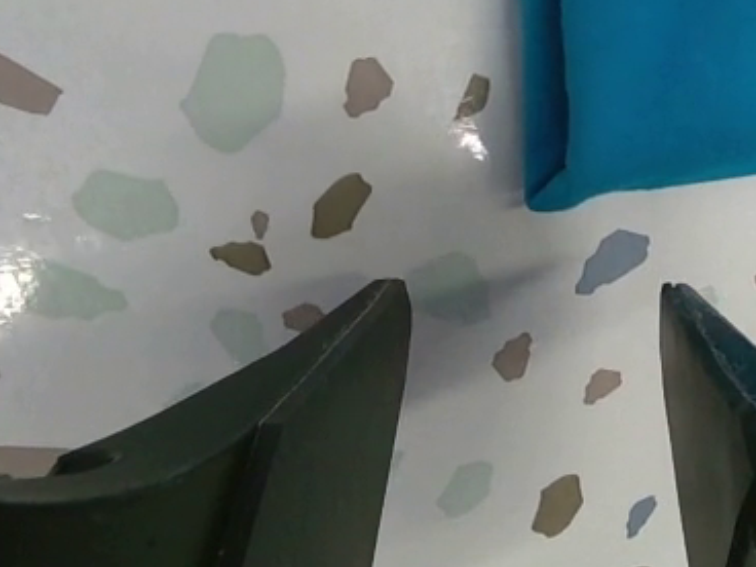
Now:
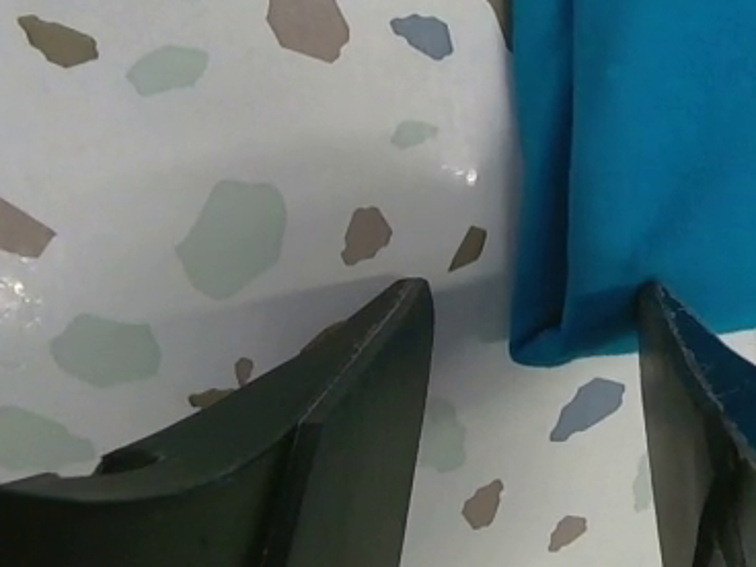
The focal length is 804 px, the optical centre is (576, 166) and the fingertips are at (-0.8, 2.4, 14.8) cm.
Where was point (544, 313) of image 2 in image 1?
[554, 155]
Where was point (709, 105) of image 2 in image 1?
out of view
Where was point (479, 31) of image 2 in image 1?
out of view
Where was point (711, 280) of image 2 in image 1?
[723, 115]
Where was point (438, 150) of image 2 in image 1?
out of view
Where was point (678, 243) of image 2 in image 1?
[684, 75]
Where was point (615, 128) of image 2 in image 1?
out of view
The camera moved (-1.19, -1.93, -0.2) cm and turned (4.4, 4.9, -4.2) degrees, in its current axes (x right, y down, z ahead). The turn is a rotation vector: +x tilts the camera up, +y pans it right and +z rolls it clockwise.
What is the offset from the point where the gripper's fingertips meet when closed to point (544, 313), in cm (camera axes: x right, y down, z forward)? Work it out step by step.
Same point in image 1: (554, 155)
Lens distortion: small
Corrected for the turn = (554, 155) rotated by (-4.4, -4.9, 4.2) degrees = (483, 213)
Disparity in y = 213 − 313 = -100 px
Pixels from centre = 213 − 166 = 47 px
Depth = (focal length × move down − pixels from centre × move ahead) / disparity = (804 × (-1.93) − 47 × (-0.2)) / (-100) = (-1551.72 − (-9.4)) / (-100) = -1542.32 / (-100) = 15.4 cm
Right of the camera = (x − centre x) × depth / focal length = (544 − 576) × 15.4 / 804 = -0.6 cm
Down from the camera = (y − centre y) × depth / focal length = (313 − 166) × 15.4 / 804 = 2.8 cm
From the fingertips = (right, down, depth) − fingertips = (-0.6, 2.8, 15.4) − (-0.8, 2.4, 14.8) = (0.2, 0.4, 0.6) cm
Between the fingers? yes
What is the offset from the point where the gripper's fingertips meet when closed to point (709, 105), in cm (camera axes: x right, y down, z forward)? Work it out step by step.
Same point in image 1: out of view, so can't triangulate
Depth ≈ 16.0 cm
Right of the camera = (x − centre x) × depth / focal length = (709 − 576) × 16.0 / 804 = 2.6 cm
Down from the camera = (y − centre y) × depth / focal length = (105 − 166) × 16.0 / 804 = -1.2 cm
From the fingertips = (right, down, depth) − fingertips = (2.6, -1.2, 16.0) − (-0.8, 2.4, 14.8) = (3.4, -3.6, 1.2) cm
Between the fingers? no
